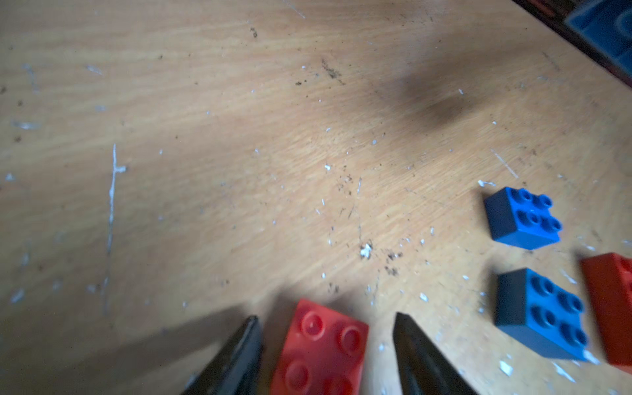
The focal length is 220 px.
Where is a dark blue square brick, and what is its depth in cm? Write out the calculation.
Location: (538, 310)
Opposite edges: (525, 345), (560, 288)
Apparent size = sqrt((560 - 525)^2 + (345 - 288)^2) = 67 px
Real size: about 3.5 cm
Depth = focal length * real size / apparent size = 220 * 3.5 / 67 = 11.5 cm
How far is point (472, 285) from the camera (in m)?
0.133
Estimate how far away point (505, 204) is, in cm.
14.9
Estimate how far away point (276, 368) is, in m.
0.093
